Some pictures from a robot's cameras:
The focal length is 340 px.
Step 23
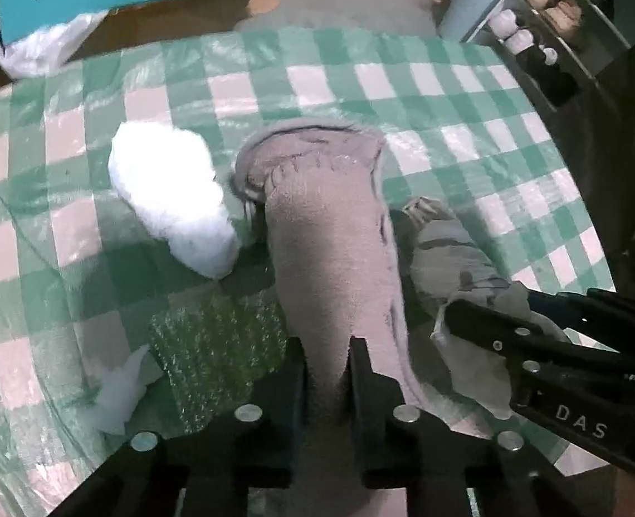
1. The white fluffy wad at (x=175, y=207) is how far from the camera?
Around 15.3 cm
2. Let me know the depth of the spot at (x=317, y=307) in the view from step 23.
Around 12.2 cm
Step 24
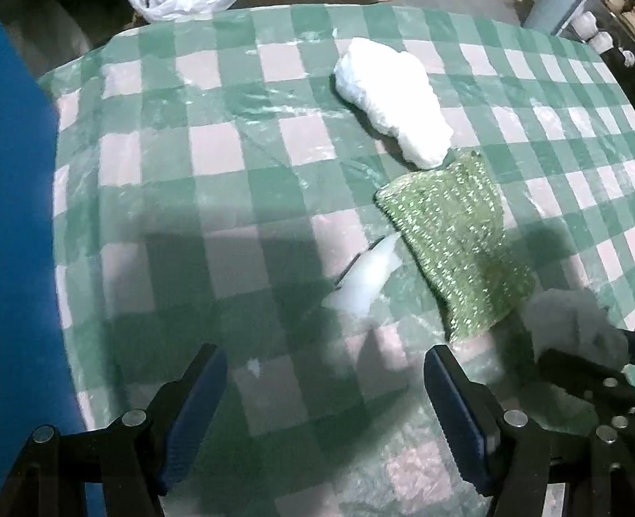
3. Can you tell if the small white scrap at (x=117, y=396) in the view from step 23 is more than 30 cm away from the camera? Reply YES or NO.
NO
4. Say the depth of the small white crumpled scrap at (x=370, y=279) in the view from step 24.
Around 17.2 cm
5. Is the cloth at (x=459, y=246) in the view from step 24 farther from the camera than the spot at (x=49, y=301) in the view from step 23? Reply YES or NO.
YES
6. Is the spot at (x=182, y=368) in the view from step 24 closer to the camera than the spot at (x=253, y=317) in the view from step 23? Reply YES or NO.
YES
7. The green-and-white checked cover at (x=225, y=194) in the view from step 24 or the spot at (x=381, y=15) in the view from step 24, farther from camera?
The spot at (x=381, y=15) in the view from step 24
